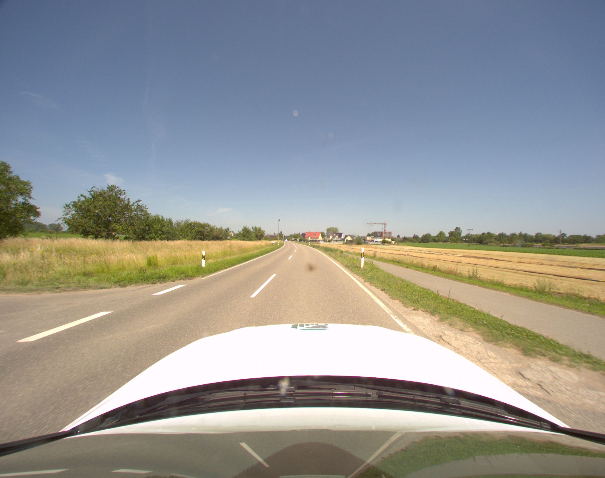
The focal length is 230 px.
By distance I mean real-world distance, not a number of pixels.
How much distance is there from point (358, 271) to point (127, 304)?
826cm

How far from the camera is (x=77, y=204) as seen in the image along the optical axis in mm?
26940

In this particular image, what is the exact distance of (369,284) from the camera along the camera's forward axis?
756cm

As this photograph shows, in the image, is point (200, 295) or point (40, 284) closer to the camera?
point (200, 295)

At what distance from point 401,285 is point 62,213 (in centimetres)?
3539

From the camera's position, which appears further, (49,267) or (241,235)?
(241,235)

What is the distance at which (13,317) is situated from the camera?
482 cm

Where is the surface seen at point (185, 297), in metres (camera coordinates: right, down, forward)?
(-3.41, 1.65, 6.35)

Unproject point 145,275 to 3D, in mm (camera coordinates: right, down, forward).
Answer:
(-6572, 1506, 9254)

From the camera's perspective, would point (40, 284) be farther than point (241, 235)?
No

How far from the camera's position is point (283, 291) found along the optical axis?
270 inches

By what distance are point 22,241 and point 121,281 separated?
17.1 m

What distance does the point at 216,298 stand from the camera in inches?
242

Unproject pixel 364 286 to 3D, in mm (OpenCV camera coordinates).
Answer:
(1811, 1531, 7152)

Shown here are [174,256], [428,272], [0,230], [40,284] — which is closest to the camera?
[40,284]

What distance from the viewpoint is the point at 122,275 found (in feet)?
28.8

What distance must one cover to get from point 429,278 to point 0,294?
15254mm

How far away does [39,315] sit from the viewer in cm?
500

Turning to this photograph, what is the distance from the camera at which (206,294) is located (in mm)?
6609

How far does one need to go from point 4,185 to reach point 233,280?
28388 mm

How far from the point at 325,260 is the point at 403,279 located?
26.6 feet

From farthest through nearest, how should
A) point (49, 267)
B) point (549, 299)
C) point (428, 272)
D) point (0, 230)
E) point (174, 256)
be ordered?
1. point (0, 230)
2. point (174, 256)
3. point (428, 272)
4. point (49, 267)
5. point (549, 299)

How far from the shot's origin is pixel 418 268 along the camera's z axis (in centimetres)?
1457
